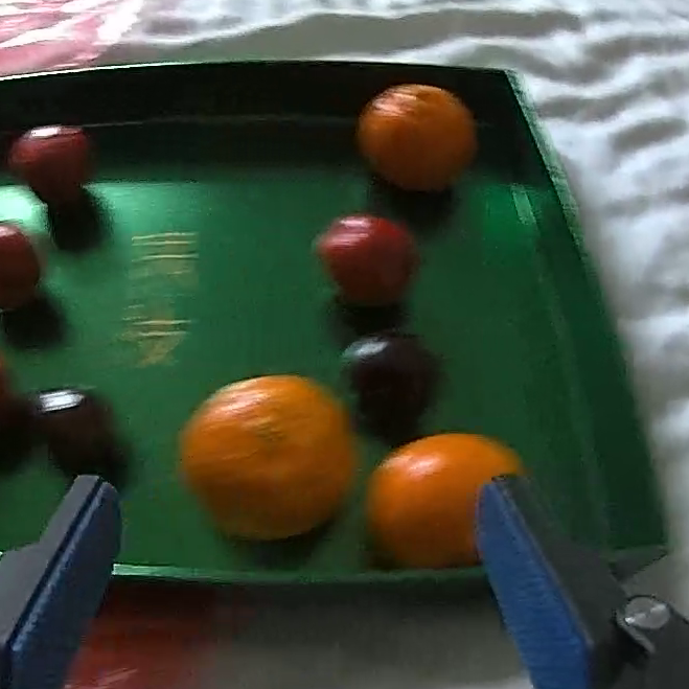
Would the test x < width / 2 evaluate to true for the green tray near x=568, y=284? No.
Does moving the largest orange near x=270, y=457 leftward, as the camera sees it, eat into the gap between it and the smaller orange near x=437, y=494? No.
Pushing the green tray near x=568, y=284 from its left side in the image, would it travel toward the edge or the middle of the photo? The edge.
